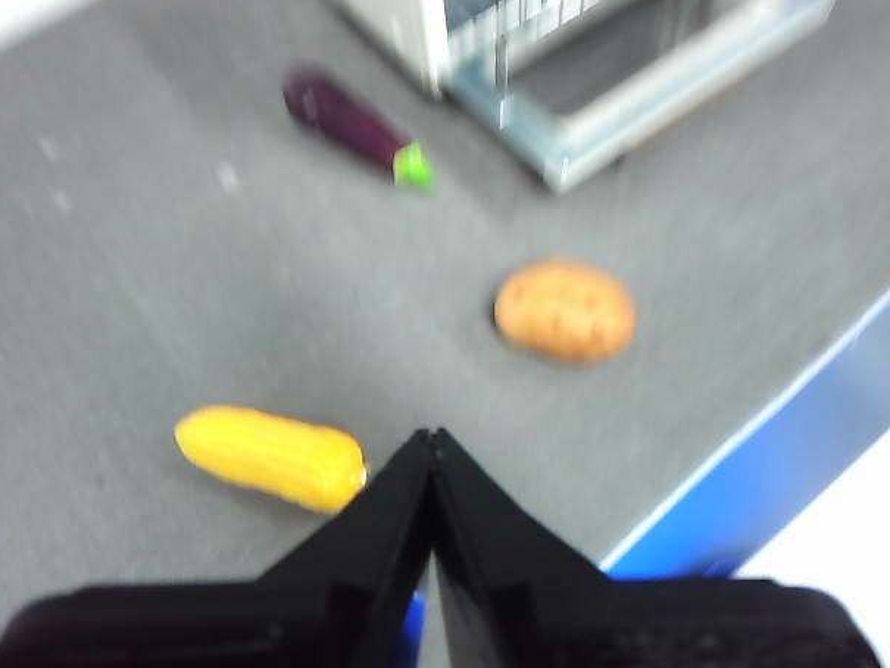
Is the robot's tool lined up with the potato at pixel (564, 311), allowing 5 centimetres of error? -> no
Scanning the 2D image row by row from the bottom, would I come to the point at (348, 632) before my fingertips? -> Yes.
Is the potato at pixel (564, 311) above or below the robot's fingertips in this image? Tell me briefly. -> The potato at pixel (564, 311) appears above the robot's fingertips in the image.
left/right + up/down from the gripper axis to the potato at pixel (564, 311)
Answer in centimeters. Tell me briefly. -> Move the gripper 8.6 centimetres right and 7.8 centimetres down.
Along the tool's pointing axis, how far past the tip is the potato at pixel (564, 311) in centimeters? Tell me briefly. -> 30.3 centimetres in the pointing direction.
